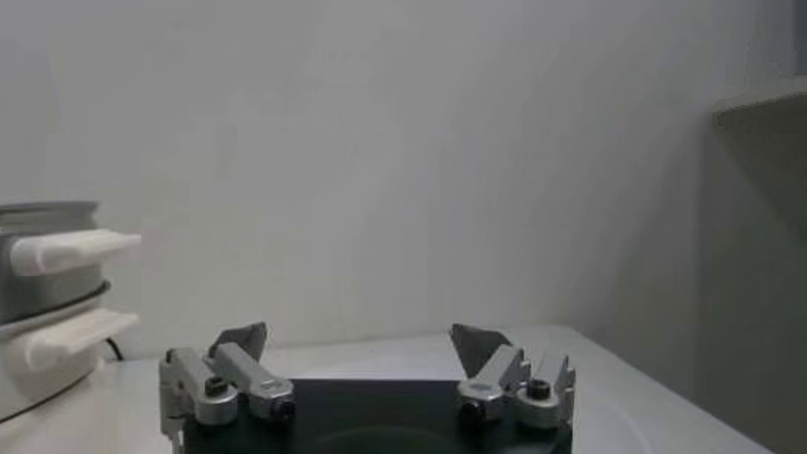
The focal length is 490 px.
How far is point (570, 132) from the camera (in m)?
0.670
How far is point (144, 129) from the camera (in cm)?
68.0
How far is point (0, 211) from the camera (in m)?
0.294
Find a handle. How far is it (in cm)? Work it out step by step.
Position in the image: (54, 252)
Endpoints: (11, 258), (138, 243)
Apparent size = √((138 − 11)² + (258 − 243)²) = 128 px
True size ≈ 8.4 cm
Depth = focal length × true size / apparent size = 490 × 8.4 / 128 = 32.2 cm
